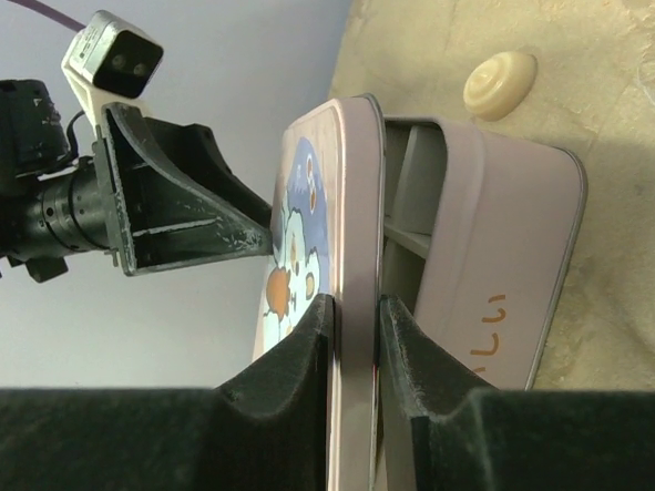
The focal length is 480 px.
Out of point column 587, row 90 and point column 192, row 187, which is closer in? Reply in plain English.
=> That's point column 587, row 90.
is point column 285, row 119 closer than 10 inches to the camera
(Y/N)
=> N.
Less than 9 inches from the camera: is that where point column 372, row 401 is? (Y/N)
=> Y.
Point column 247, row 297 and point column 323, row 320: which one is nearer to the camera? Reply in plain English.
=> Point column 323, row 320 is the nearer one.
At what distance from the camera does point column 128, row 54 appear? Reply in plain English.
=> Looks like 12.5 inches.
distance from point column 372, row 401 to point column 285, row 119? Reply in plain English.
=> That's roughly 17.2 inches.
